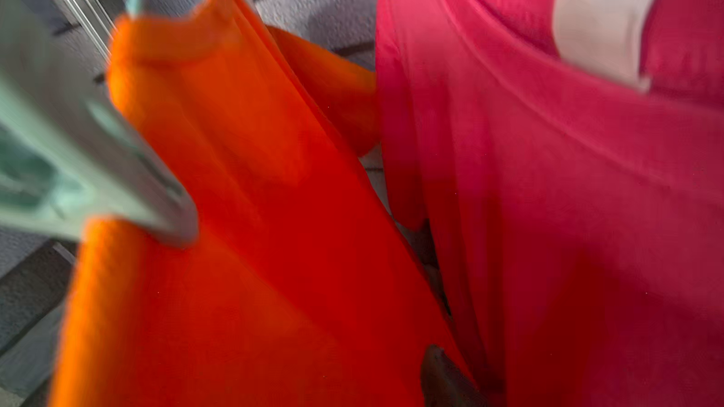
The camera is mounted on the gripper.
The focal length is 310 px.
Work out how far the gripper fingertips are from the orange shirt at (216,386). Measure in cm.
3.0
